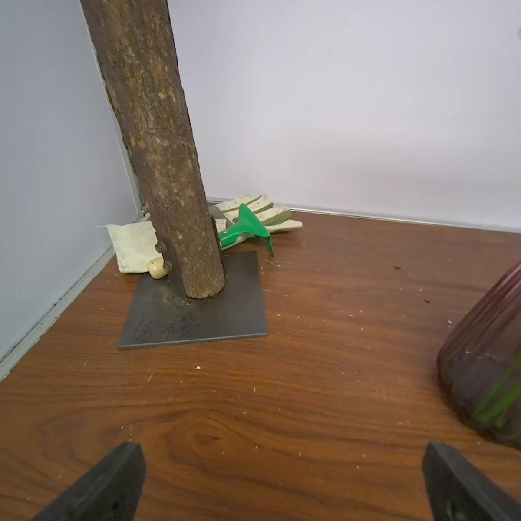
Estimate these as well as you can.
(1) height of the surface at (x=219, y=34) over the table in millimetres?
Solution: Approximately 221 millimetres.
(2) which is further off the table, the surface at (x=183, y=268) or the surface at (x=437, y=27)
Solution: The surface at (x=437, y=27).
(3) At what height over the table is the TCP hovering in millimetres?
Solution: Approximately 131 millimetres.
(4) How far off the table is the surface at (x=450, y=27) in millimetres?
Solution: Approximately 241 millimetres.
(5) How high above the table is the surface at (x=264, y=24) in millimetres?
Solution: Approximately 234 millimetres.
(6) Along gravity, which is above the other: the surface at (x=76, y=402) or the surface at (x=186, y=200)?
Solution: The surface at (x=186, y=200).
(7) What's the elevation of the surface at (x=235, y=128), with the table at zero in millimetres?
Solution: Approximately 106 millimetres.
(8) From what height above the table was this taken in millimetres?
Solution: Approximately 230 millimetres.
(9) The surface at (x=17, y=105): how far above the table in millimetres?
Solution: Approximately 157 millimetres.
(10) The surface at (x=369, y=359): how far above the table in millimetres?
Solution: Approximately 0 millimetres.
